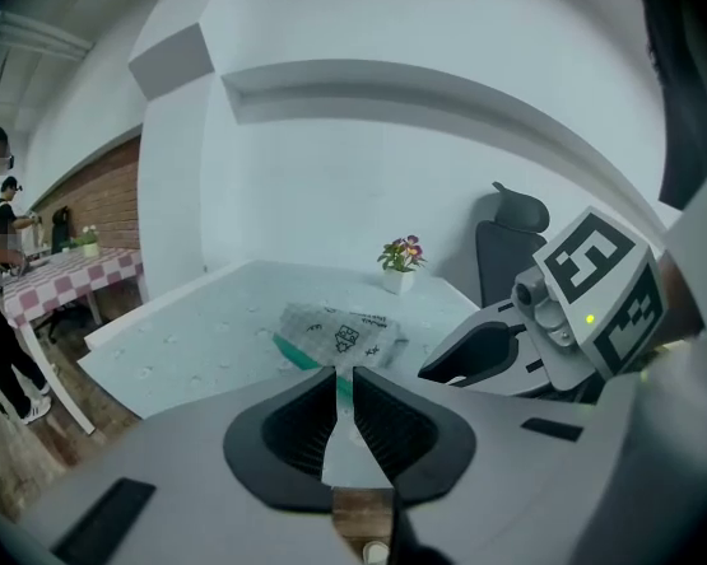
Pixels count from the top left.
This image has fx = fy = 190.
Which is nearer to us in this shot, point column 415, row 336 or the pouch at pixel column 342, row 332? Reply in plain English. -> The pouch at pixel column 342, row 332 is closer to the camera.
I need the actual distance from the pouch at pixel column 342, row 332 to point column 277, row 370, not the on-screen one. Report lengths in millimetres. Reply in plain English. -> About 103 millimeters.
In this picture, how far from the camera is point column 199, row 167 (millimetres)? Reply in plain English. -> I'd say 470 millimeters.
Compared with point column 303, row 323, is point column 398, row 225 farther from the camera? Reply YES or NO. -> YES
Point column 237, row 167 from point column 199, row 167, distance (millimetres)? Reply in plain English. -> approx 185 millimeters
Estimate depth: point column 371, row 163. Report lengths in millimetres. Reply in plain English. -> I'd say 634 millimeters.
